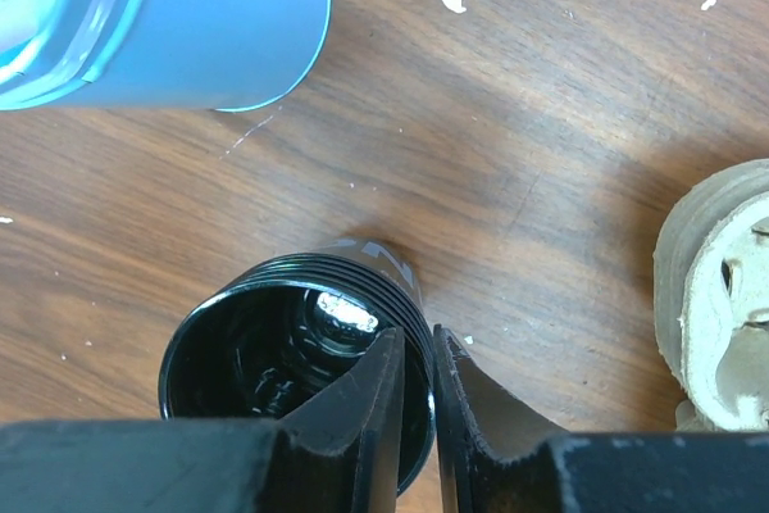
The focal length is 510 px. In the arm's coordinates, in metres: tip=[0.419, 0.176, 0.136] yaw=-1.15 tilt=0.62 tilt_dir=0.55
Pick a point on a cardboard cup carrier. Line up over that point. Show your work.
Cardboard cup carrier: at (758, 291)
Where the gripper would land: (422, 311)
Gap right in the image ~ 0.143 m
Gap up in the image ~ -0.008 m (as if seen from straight overhead; perspective puts the point's pixel above the landing spot)
Image right, in the arm's axes = (cos(yaw), sin(yaw)) = (cos(-1.15), sin(-1.15)) = (0.408, -0.913)
Image up, in the arm's axes = (-sin(yaw), cos(yaw)) = (0.913, 0.408)
Move = gap right * image right + gap up * image up = 0.143 * (0.408, -0.913) + (-0.008) * (0.913, 0.408) = (0.051, -0.134) m
Goal = tip + move = (0.419, 0.176) + (0.051, -0.134) = (0.470, 0.042) m
Length of the move = sqrt(0.051**2 + (-0.134)**2) = 0.143 m
Lined up already (within 0.02 m)? 0.143 >= 0.02, so no
